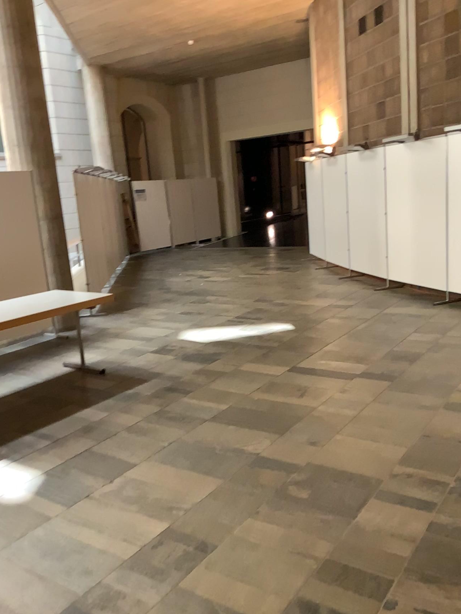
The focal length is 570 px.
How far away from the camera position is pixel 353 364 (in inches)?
191

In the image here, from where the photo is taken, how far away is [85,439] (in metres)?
3.81

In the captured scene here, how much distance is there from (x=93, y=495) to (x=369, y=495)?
145 cm

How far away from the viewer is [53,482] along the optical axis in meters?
3.27

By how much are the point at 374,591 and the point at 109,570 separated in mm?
1104

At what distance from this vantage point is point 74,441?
378 centimetres

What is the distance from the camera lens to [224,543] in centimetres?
257

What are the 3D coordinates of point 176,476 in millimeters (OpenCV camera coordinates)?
(-303, 955, 3214)

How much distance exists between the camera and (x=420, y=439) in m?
3.40

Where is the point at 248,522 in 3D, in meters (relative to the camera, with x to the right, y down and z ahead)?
(0.09, 1.02, 2.71)

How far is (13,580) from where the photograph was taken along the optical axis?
244 cm

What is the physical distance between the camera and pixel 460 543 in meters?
2.43

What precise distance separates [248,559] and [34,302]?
10.2 feet

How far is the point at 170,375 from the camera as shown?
497cm

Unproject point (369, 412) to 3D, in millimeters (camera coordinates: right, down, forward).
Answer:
(940, 714, 3848)

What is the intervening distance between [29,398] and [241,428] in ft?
6.18

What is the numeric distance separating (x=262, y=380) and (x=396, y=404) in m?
1.15

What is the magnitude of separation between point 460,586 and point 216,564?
0.97 metres
